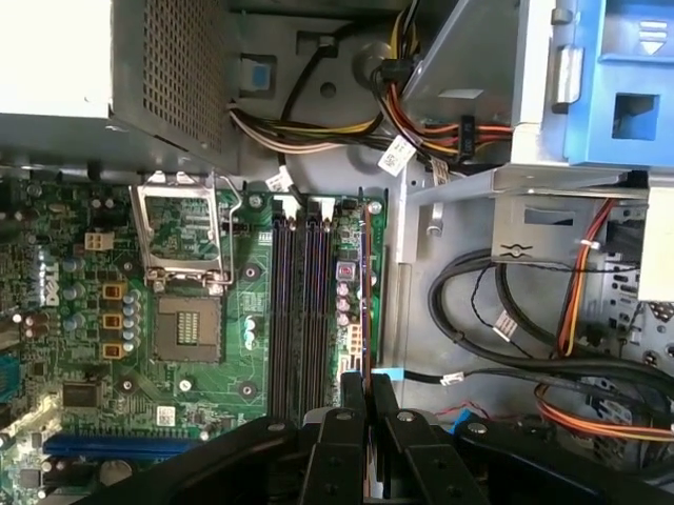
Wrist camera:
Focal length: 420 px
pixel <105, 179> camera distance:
10.1 inches
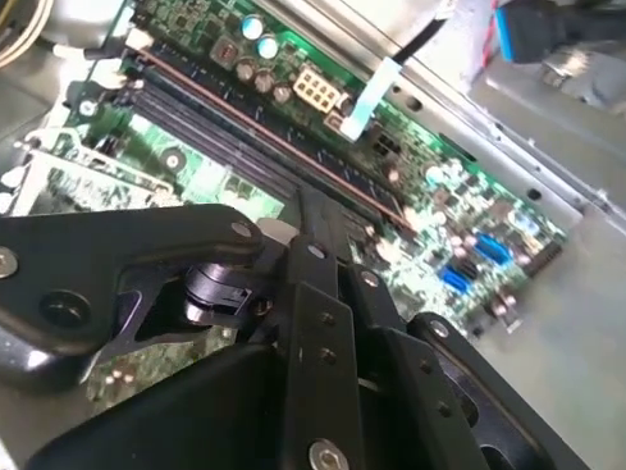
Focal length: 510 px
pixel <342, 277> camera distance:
5.0 inches
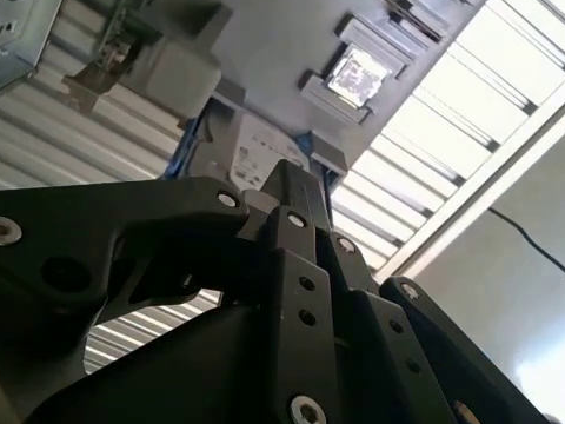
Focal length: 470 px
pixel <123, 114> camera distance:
14.5 inches
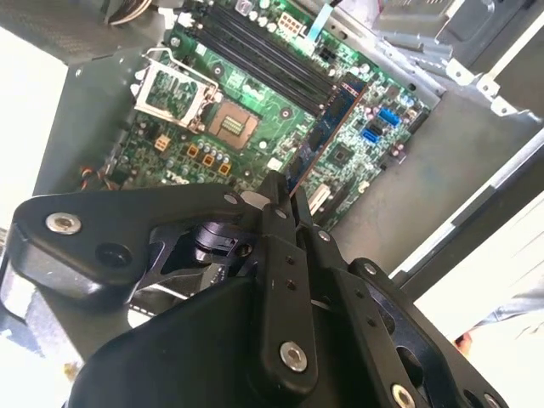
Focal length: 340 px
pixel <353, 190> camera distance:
14.6 inches
